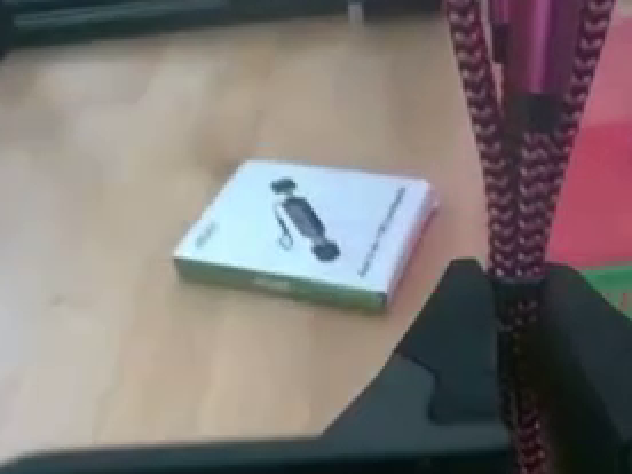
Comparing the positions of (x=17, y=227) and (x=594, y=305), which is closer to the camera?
(x=594, y=305)

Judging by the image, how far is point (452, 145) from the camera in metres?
0.459

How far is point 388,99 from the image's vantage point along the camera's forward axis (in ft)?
1.678

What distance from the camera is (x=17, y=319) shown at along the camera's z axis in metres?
0.420

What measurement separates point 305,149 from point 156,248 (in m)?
0.112

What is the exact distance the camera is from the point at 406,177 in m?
0.417

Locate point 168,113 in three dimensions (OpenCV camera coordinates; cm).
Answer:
(-10.2, -8.9, 55.1)

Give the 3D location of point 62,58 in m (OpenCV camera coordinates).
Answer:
(-0.204, -0.149, 0.650)

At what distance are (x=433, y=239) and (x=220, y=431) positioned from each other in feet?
0.478

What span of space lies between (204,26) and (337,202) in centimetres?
30.1

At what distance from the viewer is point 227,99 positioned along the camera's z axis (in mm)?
550

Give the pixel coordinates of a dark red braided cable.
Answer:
[523,188]

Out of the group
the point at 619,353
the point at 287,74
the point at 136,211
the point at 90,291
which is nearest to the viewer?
the point at 619,353

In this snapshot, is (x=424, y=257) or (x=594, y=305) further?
(x=424, y=257)

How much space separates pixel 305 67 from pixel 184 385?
0.943 ft

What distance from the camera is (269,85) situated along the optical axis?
554 mm

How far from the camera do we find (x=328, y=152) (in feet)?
1.567

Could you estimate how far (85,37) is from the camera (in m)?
0.663
